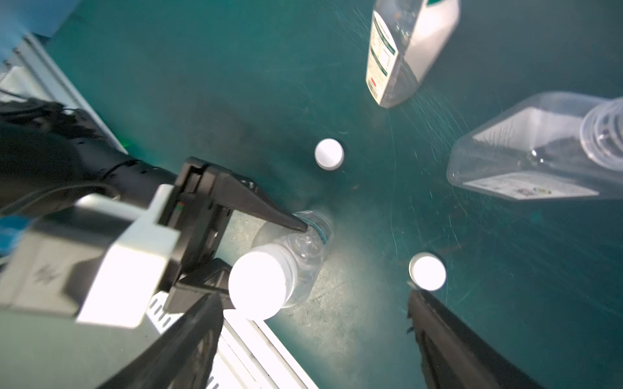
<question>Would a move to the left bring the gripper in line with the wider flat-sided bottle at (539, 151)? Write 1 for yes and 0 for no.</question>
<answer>0</answer>
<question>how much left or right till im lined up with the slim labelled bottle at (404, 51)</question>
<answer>82 mm right</answer>
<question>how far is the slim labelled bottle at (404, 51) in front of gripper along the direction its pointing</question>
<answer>about 165 mm</answer>
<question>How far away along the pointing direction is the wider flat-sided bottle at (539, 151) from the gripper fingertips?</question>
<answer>about 92 mm</answer>
